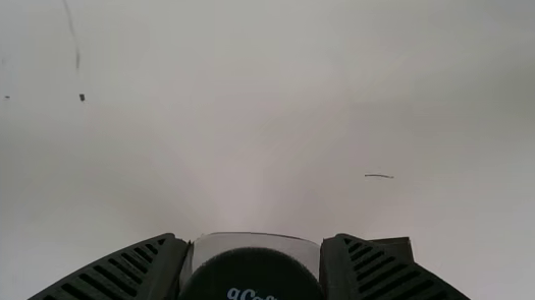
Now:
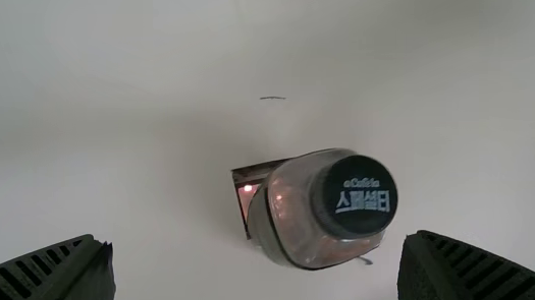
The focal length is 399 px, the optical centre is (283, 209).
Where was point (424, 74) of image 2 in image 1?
[532, 160]
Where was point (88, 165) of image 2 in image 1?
[193, 230]
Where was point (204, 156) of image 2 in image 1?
[305, 230]
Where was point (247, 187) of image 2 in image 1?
hidden
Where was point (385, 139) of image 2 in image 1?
[490, 226]
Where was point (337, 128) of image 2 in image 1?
[441, 211]
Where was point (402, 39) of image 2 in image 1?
[509, 123]
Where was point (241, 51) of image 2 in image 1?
[347, 128]
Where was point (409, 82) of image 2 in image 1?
[516, 168]
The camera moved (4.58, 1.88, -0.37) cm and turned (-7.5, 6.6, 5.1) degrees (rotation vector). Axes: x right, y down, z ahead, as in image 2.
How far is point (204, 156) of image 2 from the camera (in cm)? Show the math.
Match in image 1: (305, 230)
Lens distortion: small
Without the rotation = (305, 230) rotated by (7.5, -6.6, -5.1) degrees = (258, 178)
Shift in x = 258 - 204 = 54 px
Pixels from centre = 258 - 283 = -25 px
Depth = (focal length · move right - pixels from centre · move ahead) / shift = (399 · 4.58 - (-25) · (-0.37)) / 54 = (1827.42 - 9.25) / 54 = 1818.17 / 54 = 33.7 cm
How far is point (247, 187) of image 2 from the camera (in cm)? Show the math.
Match in image 1: hidden, so can't triangulate
Depth ≈ 33.8 cm
